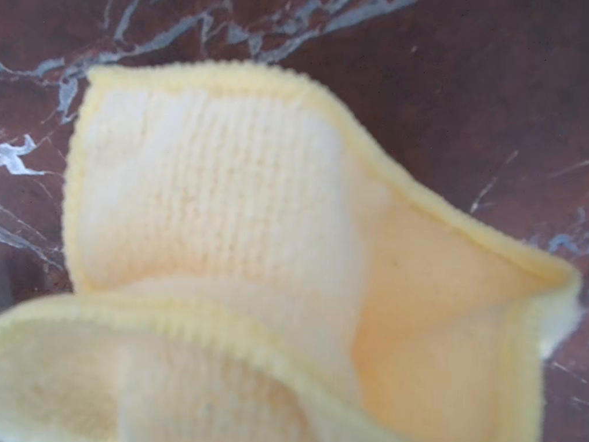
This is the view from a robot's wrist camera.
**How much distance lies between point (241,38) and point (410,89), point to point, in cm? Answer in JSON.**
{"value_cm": 4.7}

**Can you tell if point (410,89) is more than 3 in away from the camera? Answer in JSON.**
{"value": true}

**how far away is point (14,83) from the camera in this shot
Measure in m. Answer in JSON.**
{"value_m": 0.106}

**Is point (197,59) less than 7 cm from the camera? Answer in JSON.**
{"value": false}

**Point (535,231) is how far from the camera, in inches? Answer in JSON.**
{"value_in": 5.1}

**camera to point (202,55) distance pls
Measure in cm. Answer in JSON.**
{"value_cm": 10.6}

